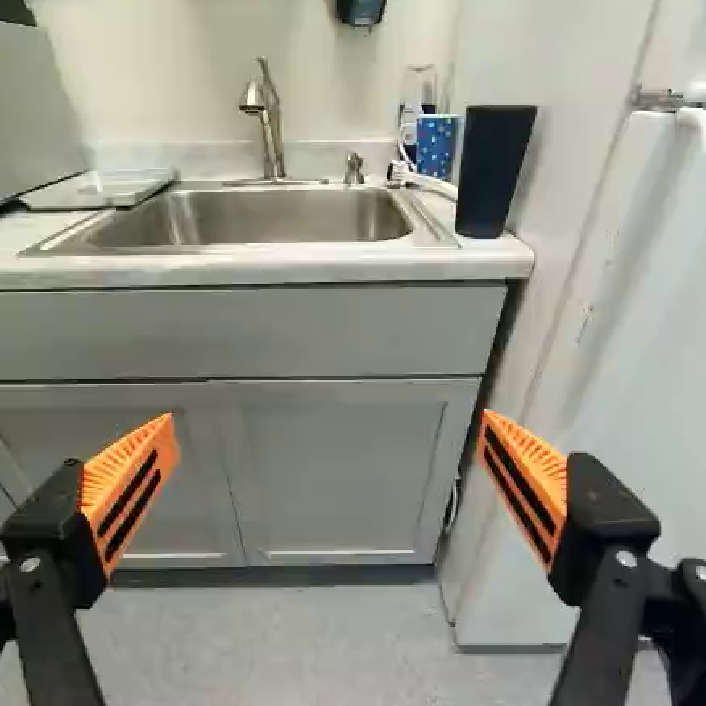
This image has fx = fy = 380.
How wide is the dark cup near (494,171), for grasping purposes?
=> Close to 7.8 cm.
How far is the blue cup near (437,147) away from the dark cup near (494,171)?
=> ~35.8 cm
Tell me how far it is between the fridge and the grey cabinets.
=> Just about 54.8 cm.
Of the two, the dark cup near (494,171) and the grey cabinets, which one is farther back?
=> The grey cabinets is further.
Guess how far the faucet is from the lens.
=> Roughly 83.8 cm.
